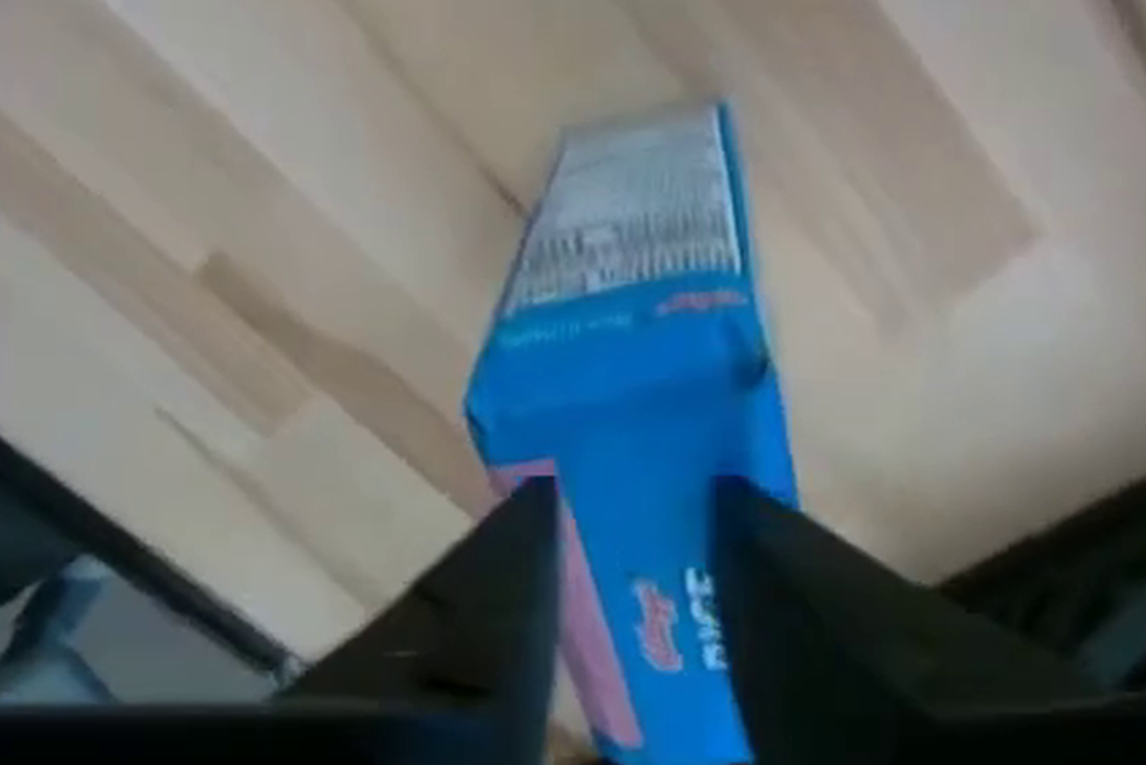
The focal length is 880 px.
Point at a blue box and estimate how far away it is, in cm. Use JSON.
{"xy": [631, 406], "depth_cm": 10.7}
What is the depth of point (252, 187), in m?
0.23
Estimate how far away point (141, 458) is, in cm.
27.6
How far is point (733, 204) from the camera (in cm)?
14.7
